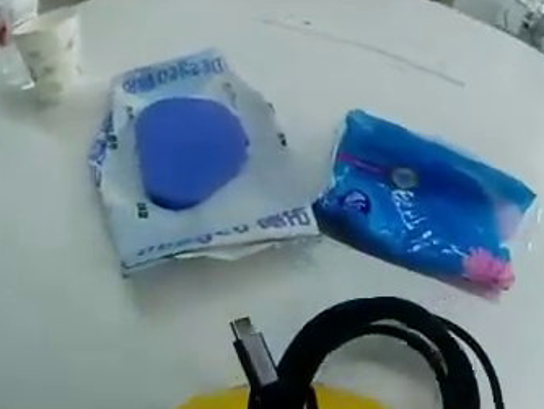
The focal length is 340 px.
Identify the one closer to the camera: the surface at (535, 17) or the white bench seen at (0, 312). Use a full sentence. Between the surface at (535, 17) and the white bench seen at (0, 312), the one closer to the camera is the white bench seen at (0, 312).
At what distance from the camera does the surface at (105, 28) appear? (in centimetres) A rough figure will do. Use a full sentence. From the lens, the surface at (105, 28) is about 43 cm away.
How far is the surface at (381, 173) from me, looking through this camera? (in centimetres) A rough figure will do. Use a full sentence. The surface at (381, 173) is at a depth of 20 cm.
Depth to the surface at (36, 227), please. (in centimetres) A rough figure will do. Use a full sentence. The estimated depth of the surface at (36, 227) from the camera is 18 cm.
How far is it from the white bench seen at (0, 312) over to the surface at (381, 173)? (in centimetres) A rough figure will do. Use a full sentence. The segment joining the white bench seen at (0, 312) and the surface at (381, 173) has a length of 24 cm.
